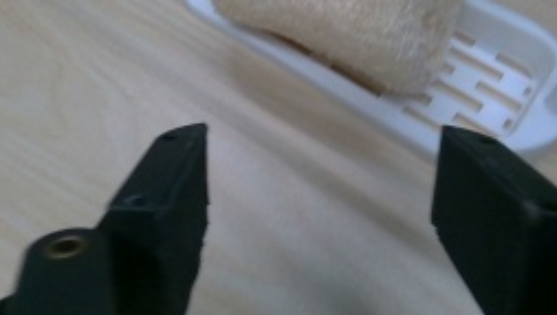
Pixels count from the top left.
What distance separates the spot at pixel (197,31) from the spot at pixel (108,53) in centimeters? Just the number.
4

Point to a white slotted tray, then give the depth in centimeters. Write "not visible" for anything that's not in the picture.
(514,84), 18 cm

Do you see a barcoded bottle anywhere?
Nope.

